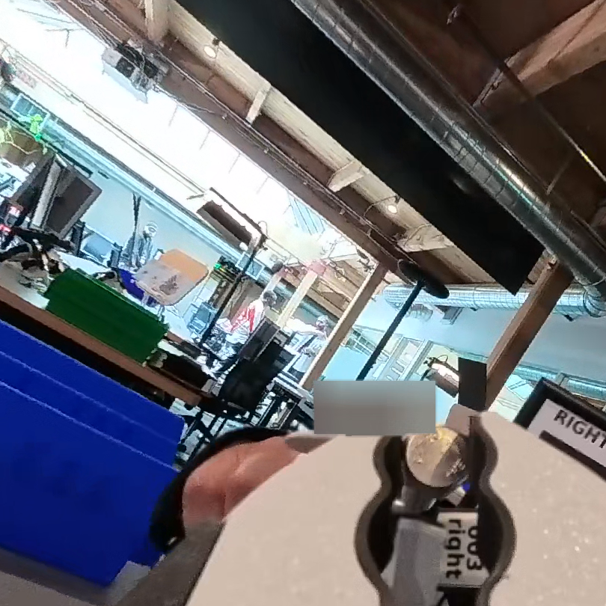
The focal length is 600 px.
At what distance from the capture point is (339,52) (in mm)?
4392

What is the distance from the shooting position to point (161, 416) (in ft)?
2.105

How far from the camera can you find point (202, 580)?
0.081 m

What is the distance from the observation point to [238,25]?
14.639 feet

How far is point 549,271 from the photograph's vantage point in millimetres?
4506

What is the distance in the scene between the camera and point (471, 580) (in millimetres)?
269
